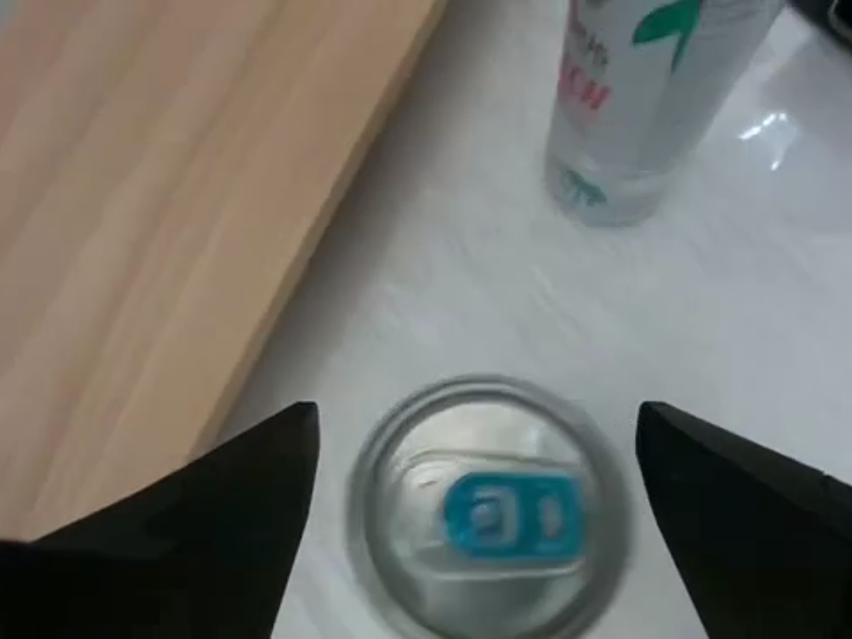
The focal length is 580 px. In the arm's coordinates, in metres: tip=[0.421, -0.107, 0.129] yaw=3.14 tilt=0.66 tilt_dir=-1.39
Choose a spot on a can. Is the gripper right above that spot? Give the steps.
Can: pixel (483, 535)
Where the gripper would land: (492, 466)
Offset right in the picture ≈ -0.005 m
Offset up in the picture ≈ -0.027 m
Picture right, in the arm's axes = (cos(yaw), sin(yaw)) = (cos(3.14), sin(3.14)) = (-1.000, 0.002)
Picture up, in the arm's axes = (-sin(yaw), cos(yaw)) = (-0.002, -1.000)
Move = offset right · picture right + offset up · picture up = -0.005 · (-1.000, 0.002) + (-0.027) · (-0.002, -1.000) = (0.005, 0.027) m
New position = tip + move = (0.421, -0.107) + (0.005, 0.027) = (0.426, -0.080) m
Distance to move = √(0.005² + 0.027²) = 0.027 m
Lined up (within 0.02 m)? 0.027 ≥ 0.02, so no
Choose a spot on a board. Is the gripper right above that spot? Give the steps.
Board: pixel (86, 240)
Where the gripper would land: (492, 466)
Offset right in the picture ≈ -0.160 m
Offset up in the picture ≈ 0.088 m
Picture right, in the arm's axes = (cos(yaw), sin(yaw)) = (cos(3.14), sin(3.14)) = (-1.000, 0.002)
Picture up, in the arm's axes = (-sin(yaw), cos(yaw)) = (-0.002, -1.000)
Move = offset right · picture right + offset up · picture up = -0.160 · (-1.000, 0.002) + 0.088 · (-0.002, -1.000) = (0.160, -0.088) m
New position = tip + move = (0.421, -0.107) + (0.160, -0.088) = (0.581, -0.195) m
Distance to move = √(0.160² + (-0.088)²) = 0.183 m
Lined up (within 0.02 m)? 0.183 ≥ 0.02, so no
